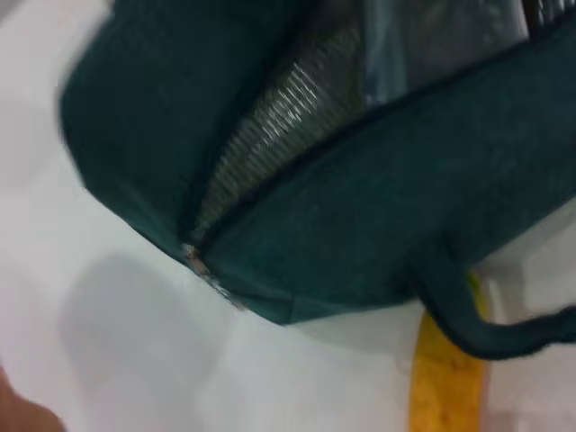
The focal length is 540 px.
Seen from the camera, the spot at [127, 268] lies further off than the spot at [499, 309] by about 4 inches.
Seen from the camera, the spot at [46, 364] lies at a depth of 16 inches.
The camera sees the spot at [509, 312] at a depth of 12 inches.
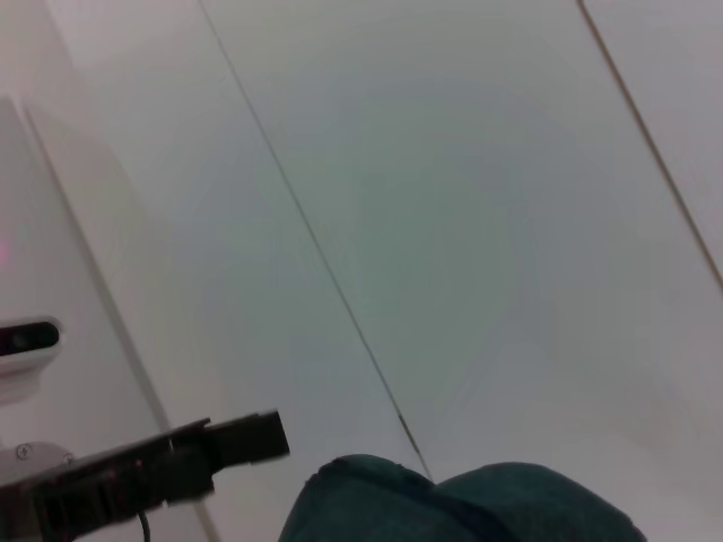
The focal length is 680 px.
Seen from the camera, the spot at [207, 525] lies further off than the spot at [583, 372] by about 29 inches.
Seen from the camera, the spot at [646, 303] lies at a depth of 18 inches.
The camera sees the spot at [480, 417] at a depth of 24 inches.
